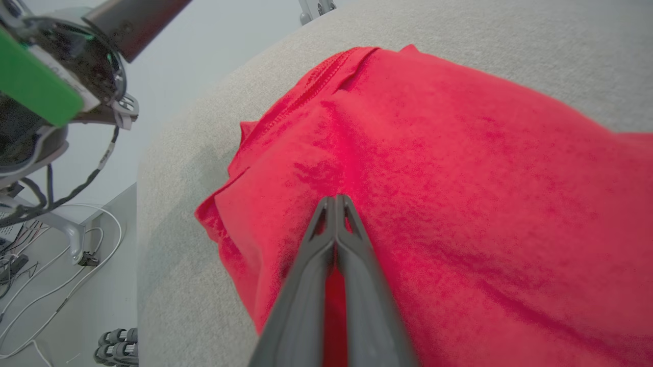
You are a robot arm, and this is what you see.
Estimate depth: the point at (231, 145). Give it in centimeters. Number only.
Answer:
24.7
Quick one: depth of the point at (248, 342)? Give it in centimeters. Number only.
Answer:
12.8
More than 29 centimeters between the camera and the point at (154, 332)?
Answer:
nope
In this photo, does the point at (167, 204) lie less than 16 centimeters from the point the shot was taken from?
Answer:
nope
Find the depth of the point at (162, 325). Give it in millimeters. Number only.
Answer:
159
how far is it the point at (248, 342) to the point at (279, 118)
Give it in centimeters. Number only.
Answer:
13.3
